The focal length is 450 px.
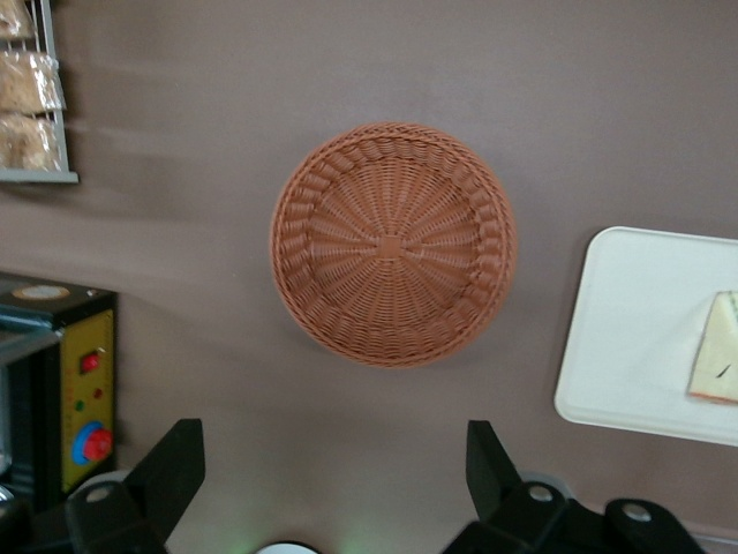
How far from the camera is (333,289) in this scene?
59.3 cm

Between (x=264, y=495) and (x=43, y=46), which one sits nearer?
(x=43, y=46)

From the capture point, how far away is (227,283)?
0.618 meters

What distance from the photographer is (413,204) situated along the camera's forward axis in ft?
1.822

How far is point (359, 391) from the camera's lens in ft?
2.074

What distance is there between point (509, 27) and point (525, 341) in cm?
38.5

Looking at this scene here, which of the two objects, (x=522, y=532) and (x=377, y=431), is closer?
(x=522, y=532)

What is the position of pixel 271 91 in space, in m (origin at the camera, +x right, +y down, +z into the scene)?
(-0.126, -0.240, 0.559)

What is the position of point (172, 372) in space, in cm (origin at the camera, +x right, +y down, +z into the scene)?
(-29.4, 13.1, 65.5)

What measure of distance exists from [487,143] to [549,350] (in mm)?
280

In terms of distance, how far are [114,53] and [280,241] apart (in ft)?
1.072

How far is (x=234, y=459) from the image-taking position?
0.676m

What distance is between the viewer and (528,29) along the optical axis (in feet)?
1.693

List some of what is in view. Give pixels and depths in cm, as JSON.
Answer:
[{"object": "basket", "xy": [392, 242], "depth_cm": 56.9}, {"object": "tray", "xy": [633, 335], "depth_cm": 57.5}, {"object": "sandwich", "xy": [717, 364], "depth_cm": 57.0}]

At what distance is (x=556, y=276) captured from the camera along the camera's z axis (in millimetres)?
570

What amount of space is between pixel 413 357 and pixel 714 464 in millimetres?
439

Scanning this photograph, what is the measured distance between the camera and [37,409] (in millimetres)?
537
